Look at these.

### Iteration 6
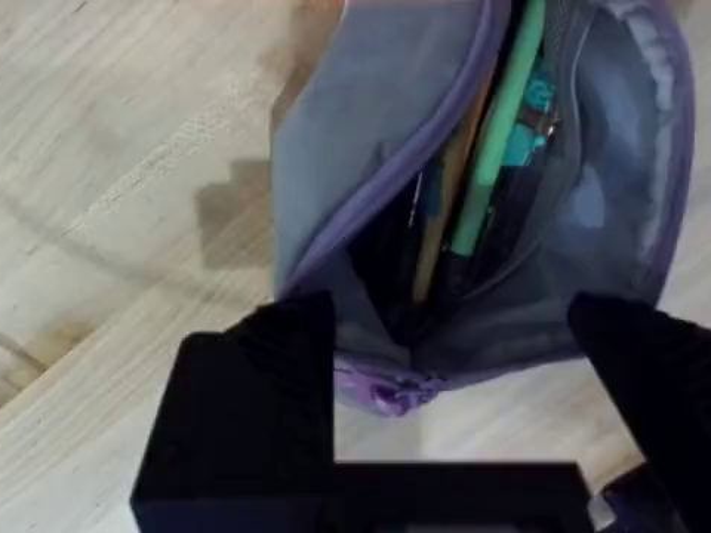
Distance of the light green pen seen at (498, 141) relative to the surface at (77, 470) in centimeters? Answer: 28.2 cm
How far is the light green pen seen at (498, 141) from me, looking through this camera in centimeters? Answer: 21.9 cm
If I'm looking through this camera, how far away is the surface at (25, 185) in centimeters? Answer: 22.9 cm

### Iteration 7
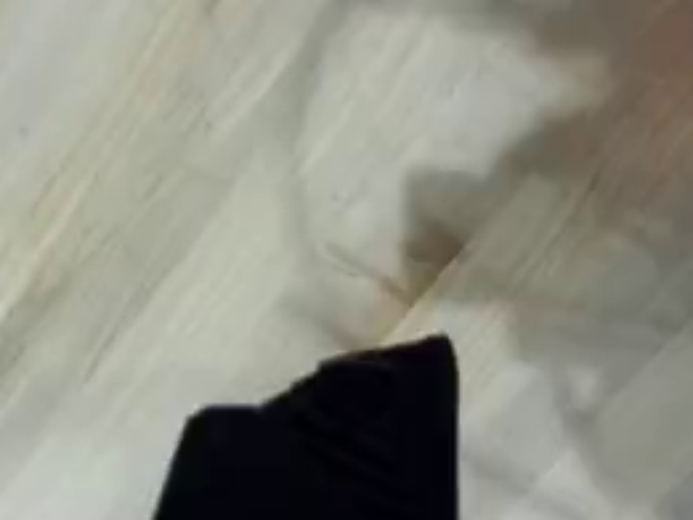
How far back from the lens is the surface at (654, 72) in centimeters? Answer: 38.0 cm
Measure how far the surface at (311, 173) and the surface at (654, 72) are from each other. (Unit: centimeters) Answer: 14.7 cm
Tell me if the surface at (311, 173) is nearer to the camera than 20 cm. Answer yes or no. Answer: no
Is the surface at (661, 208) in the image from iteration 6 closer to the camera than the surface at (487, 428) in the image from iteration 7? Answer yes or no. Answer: yes

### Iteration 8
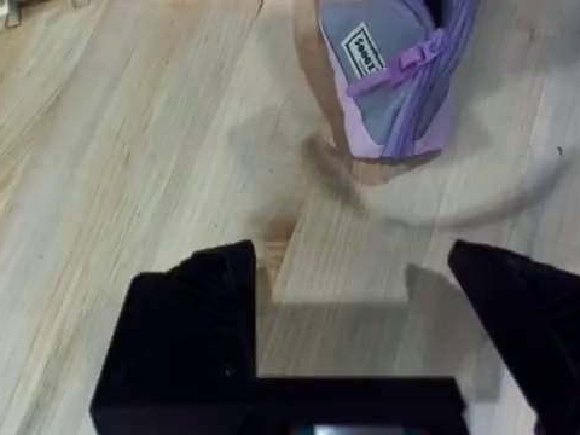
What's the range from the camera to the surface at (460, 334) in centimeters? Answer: 29.7 cm
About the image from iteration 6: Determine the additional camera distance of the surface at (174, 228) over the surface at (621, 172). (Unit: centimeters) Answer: 6.2 cm
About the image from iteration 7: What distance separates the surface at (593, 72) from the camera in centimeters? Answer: 38.5 cm
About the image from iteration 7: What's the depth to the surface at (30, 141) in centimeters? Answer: 44.1 cm
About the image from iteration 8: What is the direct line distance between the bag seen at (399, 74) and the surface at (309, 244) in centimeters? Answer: 12.6 cm
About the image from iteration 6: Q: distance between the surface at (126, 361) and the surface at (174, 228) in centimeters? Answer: 7.9 cm
